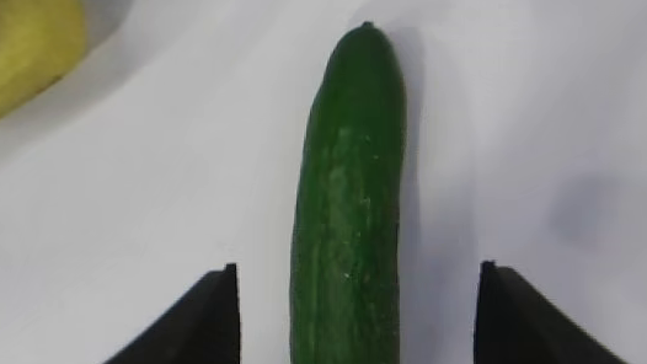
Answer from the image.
fingertips to the lemon (cm; count right and up and forward as positive) = (-10.8, 3.9, 11.0)
end effector lateral offset to the dark green cucumber (cm; use signs: + is right) = -0.3
